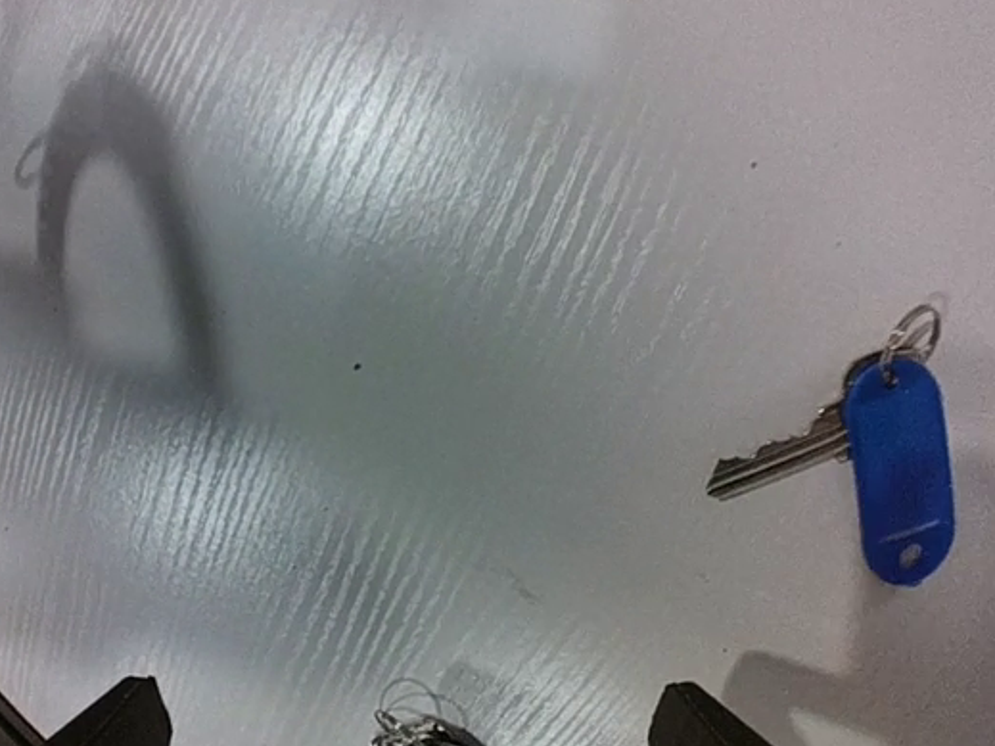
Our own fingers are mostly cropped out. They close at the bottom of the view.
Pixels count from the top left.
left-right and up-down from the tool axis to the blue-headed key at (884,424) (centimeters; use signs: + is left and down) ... -9.0, -3.7
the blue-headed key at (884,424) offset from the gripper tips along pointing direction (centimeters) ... 2.8
